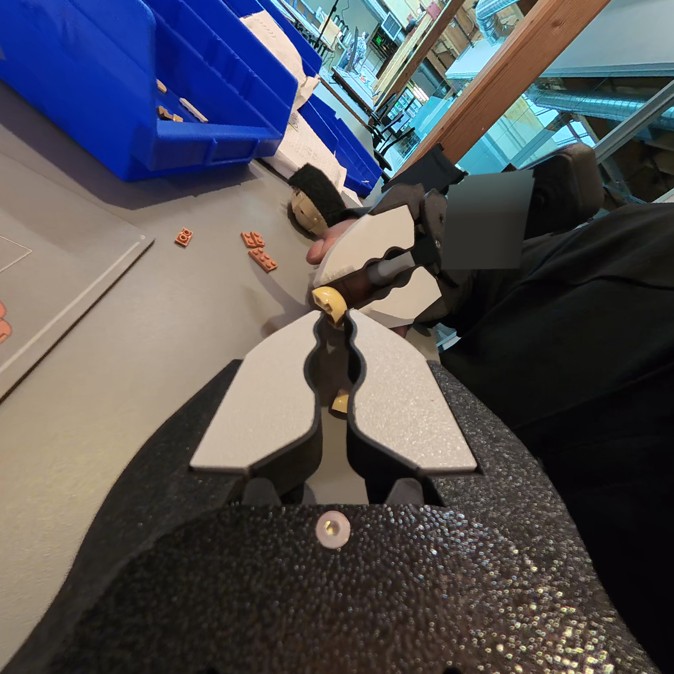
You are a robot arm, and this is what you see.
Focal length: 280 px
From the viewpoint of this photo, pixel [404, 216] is 18.4 cm away.
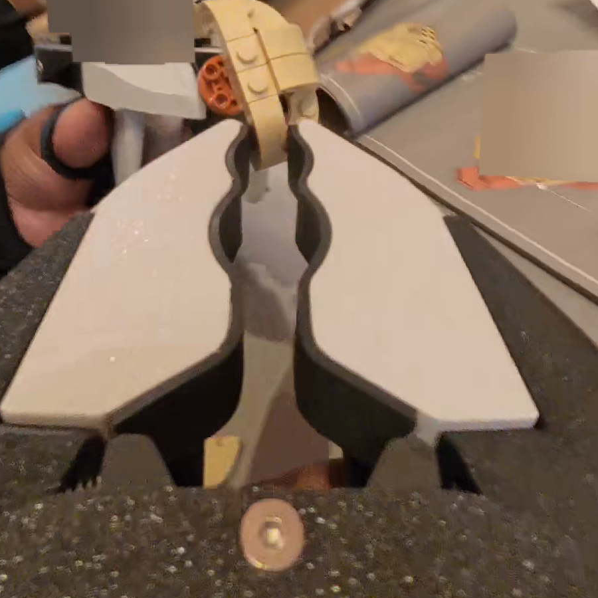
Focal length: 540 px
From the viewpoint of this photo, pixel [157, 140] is 20.9 cm away.
